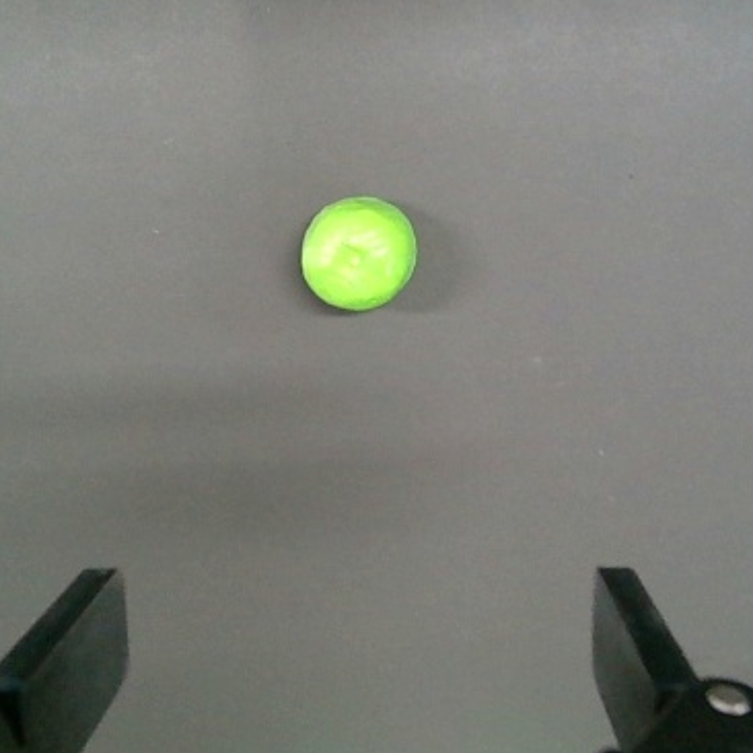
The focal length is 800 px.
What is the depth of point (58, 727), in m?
0.124
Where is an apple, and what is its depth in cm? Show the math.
Pixel: (361, 256)
Opposite edges: (301, 254), (418, 254)
Apparent span = 418 − 301 = 117 px
Actual span ≈ 7.7 cm
Distance = focal length × actual span / apparent span = 800 × 7.7 / 117 = 52.6 cm
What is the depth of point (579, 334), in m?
0.582
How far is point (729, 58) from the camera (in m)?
0.540
